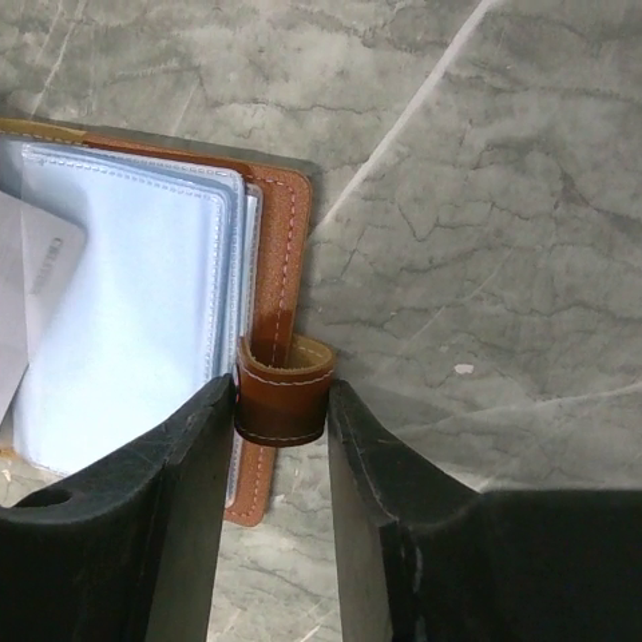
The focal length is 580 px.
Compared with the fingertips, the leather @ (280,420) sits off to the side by 0.1 cm right.
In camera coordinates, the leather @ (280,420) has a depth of 13.3 cm.
